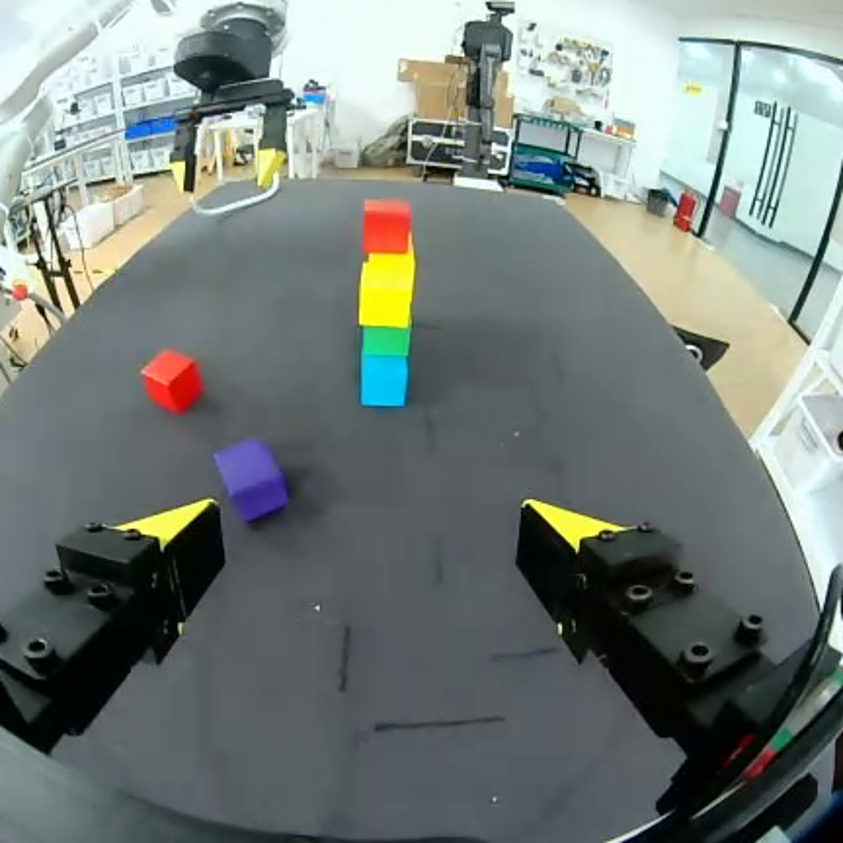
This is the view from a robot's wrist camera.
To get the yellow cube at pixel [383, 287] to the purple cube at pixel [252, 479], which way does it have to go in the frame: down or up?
Down
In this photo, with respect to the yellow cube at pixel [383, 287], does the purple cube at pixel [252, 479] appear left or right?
Left
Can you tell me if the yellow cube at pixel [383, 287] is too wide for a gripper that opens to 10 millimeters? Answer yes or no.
Yes
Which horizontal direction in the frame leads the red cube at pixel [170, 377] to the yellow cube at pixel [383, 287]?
Right
